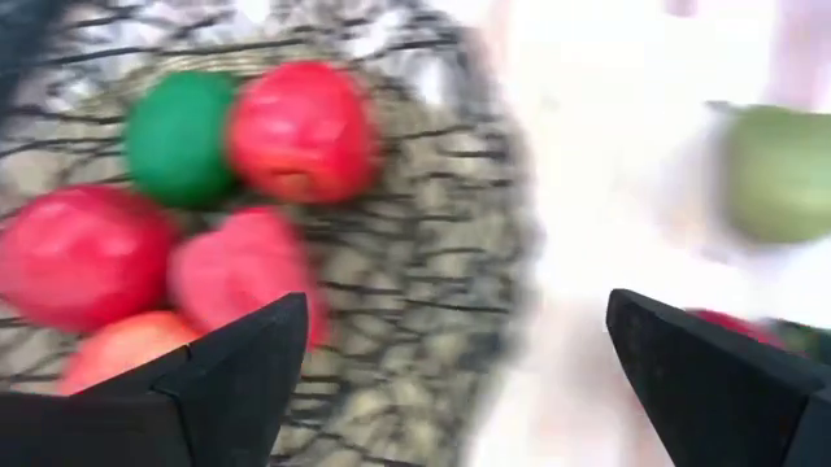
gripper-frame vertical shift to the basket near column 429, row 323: 3 in down
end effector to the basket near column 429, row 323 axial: 5 in
